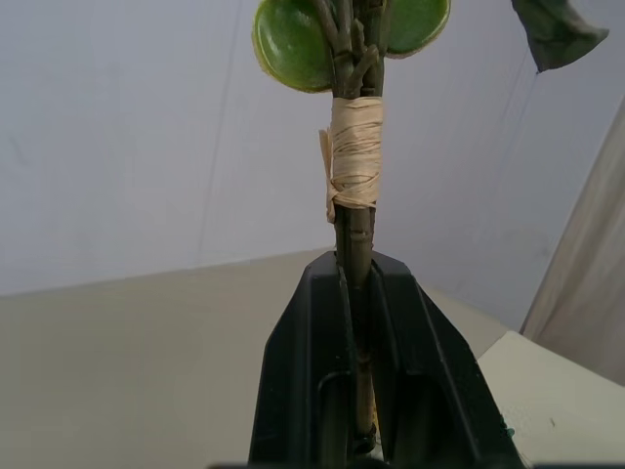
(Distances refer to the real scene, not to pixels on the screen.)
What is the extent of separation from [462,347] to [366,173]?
3.8 centimetres

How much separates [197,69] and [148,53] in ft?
0.214

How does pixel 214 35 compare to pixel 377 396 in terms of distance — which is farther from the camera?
pixel 214 35

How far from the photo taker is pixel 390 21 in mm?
80

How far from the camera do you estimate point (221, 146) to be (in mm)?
564

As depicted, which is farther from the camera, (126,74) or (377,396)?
(126,74)

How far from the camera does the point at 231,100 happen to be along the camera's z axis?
0.549 meters

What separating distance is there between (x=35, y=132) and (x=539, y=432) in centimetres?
64.5

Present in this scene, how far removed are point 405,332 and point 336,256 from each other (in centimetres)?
2.6

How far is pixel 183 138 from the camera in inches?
20.33

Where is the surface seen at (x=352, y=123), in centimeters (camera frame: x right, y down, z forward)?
(0.8, -2.4, 8.0)

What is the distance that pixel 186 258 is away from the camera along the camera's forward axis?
0.588 metres

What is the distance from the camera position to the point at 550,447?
0.413m

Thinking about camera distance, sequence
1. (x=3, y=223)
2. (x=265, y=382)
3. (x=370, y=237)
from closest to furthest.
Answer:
(x=265, y=382) < (x=370, y=237) < (x=3, y=223)

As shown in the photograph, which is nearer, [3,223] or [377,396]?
[377,396]

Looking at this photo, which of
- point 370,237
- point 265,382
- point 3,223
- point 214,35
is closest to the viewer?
point 265,382

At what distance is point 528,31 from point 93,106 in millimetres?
457

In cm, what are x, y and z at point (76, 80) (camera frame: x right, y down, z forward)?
(-25.4, -16.8, 40.6)

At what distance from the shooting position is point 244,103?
567 millimetres

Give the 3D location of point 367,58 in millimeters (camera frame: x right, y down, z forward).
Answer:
(11, -36, 78)

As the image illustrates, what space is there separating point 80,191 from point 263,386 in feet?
1.554

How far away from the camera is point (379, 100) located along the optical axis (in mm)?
81

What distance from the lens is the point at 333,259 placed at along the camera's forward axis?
0.288 ft
